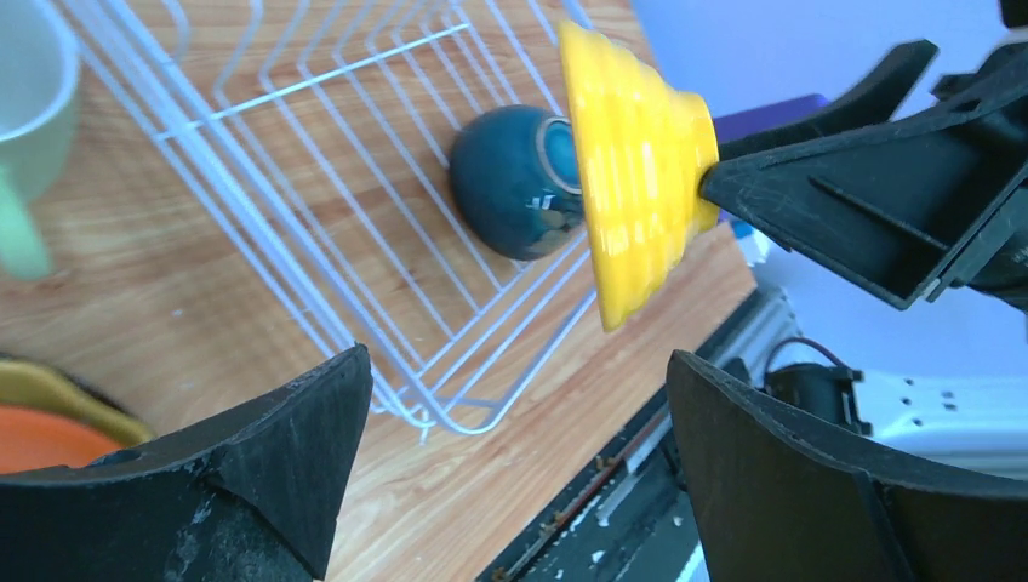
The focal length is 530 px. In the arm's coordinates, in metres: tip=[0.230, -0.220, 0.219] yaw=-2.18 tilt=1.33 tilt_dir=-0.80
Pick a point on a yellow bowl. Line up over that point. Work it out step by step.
Yellow bowl: pixel (640, 121)
Spot straight below the gripper: (296, 428)
Offset right in the image ≈ 0.023 m
Offset up in the image ≈ 0.074 m
Image right, in the arm's axes = (cos(yaw), sin(yaw)) = (cos(-2.18), sin(-2.18)) = (-0.572, -0.820)
Image up, in the arm's axes = (-sin(yaw), cos(yaw)) = (0.820, -0.572)
Move = offset right × image right + offset up × image up = 0.023 × (-0.572, -0.820) + 0.074 × (0.820, -0.572) = (0.048, -0.061) m
Target = tip + move = (0.230, -0.220) + (0.048, -0.061) = (0.278, -0.281) m
Distance to move = √(0.048² + (-0.061)²) = 0.078 m
Lined up before moving (within 0.02 m)? 0.078 ≥ 0.02, so no
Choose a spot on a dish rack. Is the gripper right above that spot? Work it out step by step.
Dish rack: pixel (301, 100)
Spot straight below the gripper: (296, 428)
Offset right in the image ≈ -0.033 m
Offset up in the image ≈ 0.217 m
Image right, in the arm's axes = (cos(yaw), sin(yaw)) = (cos(-2.18), sin(-2.18)) = (-0.572, -0.820)
Image up, in the arm's axes = (-sin(yaw), cos(yaw)) = (0.820, -0.572)
Move = offset right × image right + offset up × image up = -0.033 × (-0.572, -0.820) + 0.217 × (0.820, -0.572) = (0.197, -0.097) m
Target = tip + move = (0.230, -0.220) + (0.197, -0.097) = (0.427, -0.317) m
Distance to move = √(0.197² + (-0.097)²) = 0.220 m
Lined up (within 0.02 m)? 0.220 ≥ 0.02, so no
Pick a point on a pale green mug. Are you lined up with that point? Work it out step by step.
Pale green mug: pixel (36, 36)
Spot straight below the gripper: (296, 428)
Offset right in the image ≈ -0.141 m
Offset up in the image ≈ 0.120 m
Image right, in the arm's axes = (cos(yaw), sin(yaw)) = (cos(-2.18), sin(-2.18)) = (-0.572, -0.820)
Image up, in the arm's axes = (-sin(yaw), cos(yaw)) = (0.820, -0.572)
Move = offset right × image right + offset up × image up = -0.141 × (-0.572, -0.820) + 0.120 × (0.820, -0.572) = (0.179, 0.047) m
Target = tip + move = (0.230, -0.220) + (0.179, 0.047) = (0.409, -0.173) m
Distance to move = √(0.179² + 0.047²) = 0.185 m
Lined up (within 0.02 m)? 0.185 ≥ 0.02, so no
